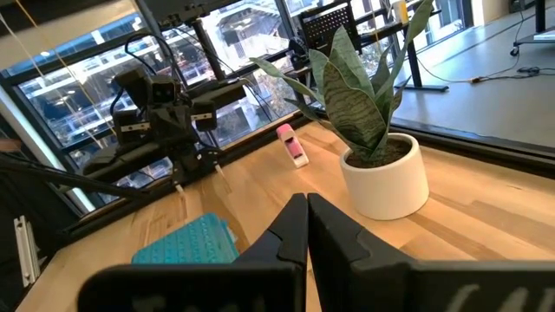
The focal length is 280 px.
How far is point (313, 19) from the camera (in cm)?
233.4
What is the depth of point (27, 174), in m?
0.609
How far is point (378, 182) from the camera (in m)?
0.325
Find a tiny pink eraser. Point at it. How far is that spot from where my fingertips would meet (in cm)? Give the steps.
Where the fingertips would meet: at (309, 204), depth ≈ 10.9 cm
Tiny pink eraser: at (286, 133), depth ≈ 59.1 cm
Ahead = object depth - fingertip depth = 59.1 - 10.9 = 48.2 cm
Right of the fingertips ≈ -0.2 cm
Down from the fingertips ≈ -6.8 cm
Total distance = √(ahead² + right² + down²) = √(48.2² + (-0.2)² + (-6.8)²) = 48.7 cm
